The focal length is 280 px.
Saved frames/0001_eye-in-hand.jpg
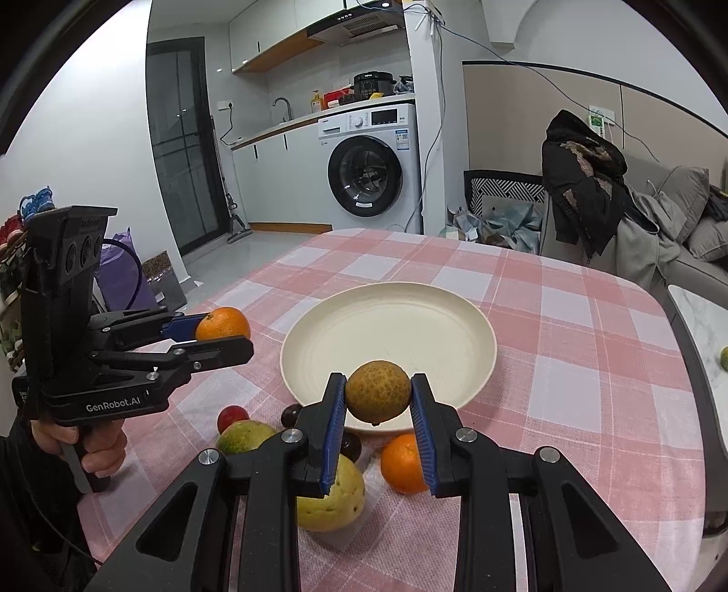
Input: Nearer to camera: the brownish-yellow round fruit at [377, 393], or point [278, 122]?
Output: the brownish-yellow round fruit at [377, 393]
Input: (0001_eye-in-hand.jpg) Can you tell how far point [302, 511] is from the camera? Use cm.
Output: 10.9 cm
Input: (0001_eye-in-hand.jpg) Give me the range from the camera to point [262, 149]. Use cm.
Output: 183.9 cm
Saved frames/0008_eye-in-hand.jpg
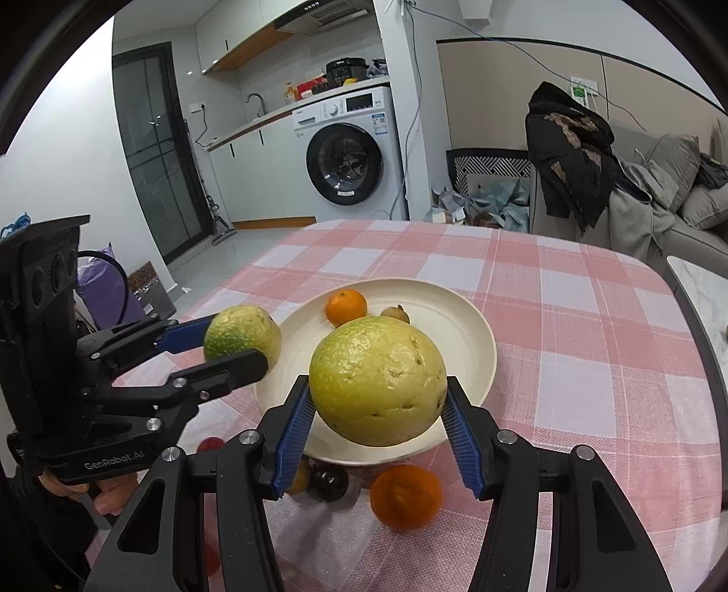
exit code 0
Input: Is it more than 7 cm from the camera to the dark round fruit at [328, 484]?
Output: yes
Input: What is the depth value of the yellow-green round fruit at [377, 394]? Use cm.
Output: 8.6 cm
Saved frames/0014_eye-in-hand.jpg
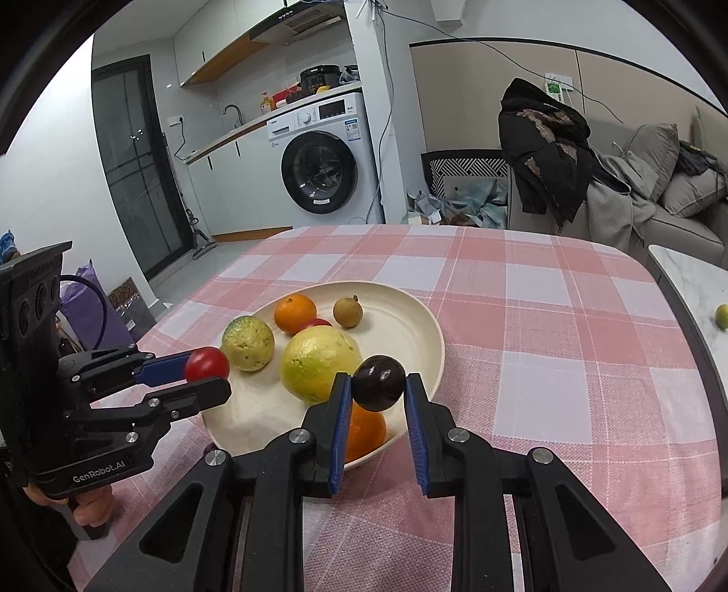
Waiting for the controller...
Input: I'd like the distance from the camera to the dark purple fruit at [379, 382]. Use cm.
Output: 11.2 cm
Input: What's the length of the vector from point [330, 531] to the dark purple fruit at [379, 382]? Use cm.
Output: 9.6 cm
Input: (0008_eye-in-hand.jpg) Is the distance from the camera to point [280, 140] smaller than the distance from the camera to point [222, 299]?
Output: no
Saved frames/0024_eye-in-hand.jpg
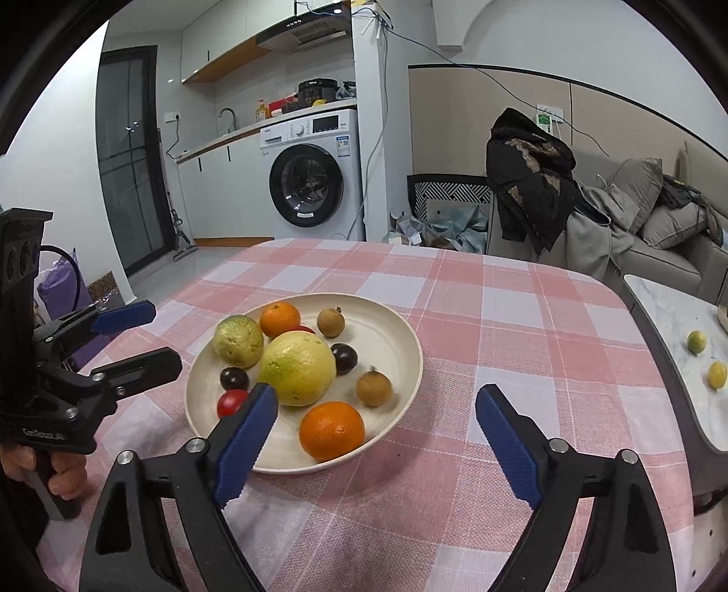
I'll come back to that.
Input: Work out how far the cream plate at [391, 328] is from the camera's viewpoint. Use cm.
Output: 24.5 cm
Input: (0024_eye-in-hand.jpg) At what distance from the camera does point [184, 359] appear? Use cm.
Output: 25.2 cm
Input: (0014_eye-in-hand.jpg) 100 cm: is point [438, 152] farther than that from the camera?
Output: yes
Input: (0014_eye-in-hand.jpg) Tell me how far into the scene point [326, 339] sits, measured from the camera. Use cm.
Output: 16.8 cm
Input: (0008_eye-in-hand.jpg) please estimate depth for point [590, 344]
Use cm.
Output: 19.7 cm
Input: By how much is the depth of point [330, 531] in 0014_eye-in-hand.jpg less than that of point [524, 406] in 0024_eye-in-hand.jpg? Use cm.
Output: 6.0 cm
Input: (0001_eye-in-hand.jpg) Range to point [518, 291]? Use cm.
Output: 32.3 cm
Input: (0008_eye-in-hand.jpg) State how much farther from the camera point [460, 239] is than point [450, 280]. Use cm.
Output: 8.0 cm
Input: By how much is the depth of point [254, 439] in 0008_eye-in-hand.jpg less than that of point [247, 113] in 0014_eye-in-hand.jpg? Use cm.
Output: 180.9 cm
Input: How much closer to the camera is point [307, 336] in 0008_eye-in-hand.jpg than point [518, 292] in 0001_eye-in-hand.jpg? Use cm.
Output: 5.2 cm
